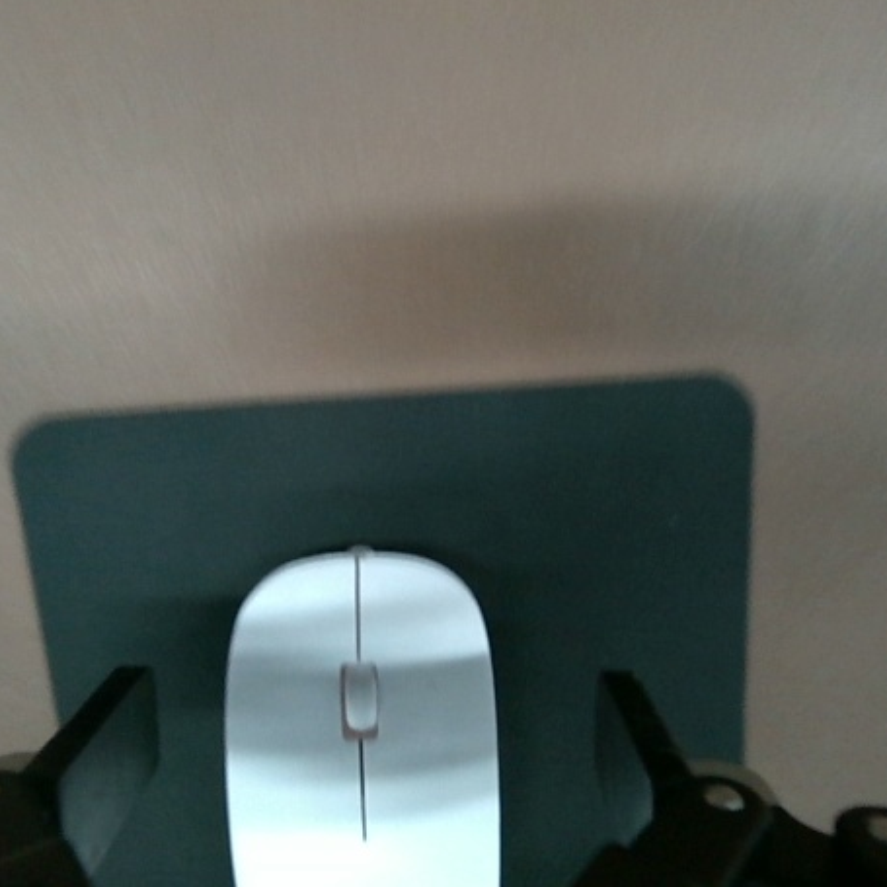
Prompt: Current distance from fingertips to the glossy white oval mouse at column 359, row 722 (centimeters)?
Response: around 1.2 cm

